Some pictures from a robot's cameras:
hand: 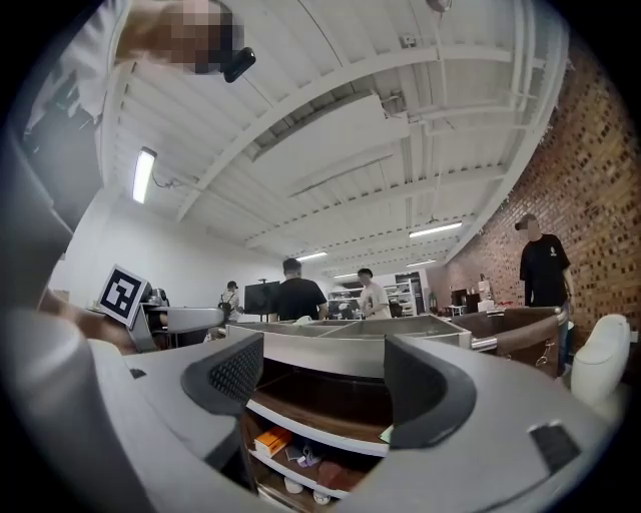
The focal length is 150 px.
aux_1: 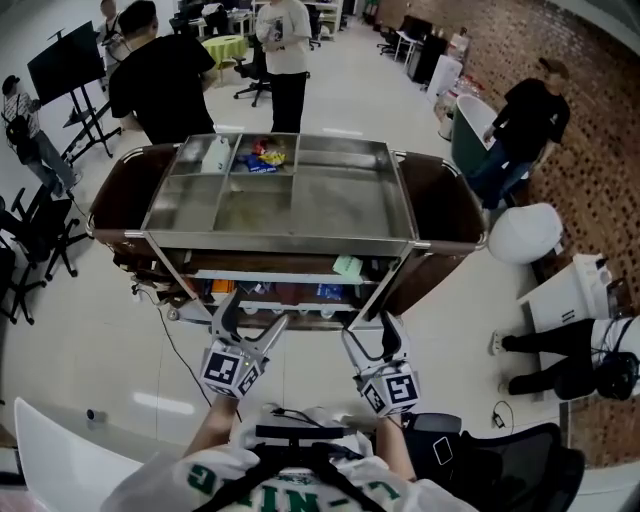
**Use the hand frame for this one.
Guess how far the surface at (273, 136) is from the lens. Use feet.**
~4.6 ft.

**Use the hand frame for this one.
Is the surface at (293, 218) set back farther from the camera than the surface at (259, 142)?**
Yes.

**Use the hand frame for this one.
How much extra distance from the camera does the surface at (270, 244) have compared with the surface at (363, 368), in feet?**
~12.9 ft.

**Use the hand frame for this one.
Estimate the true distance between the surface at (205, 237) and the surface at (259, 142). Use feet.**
~8.8 ft.

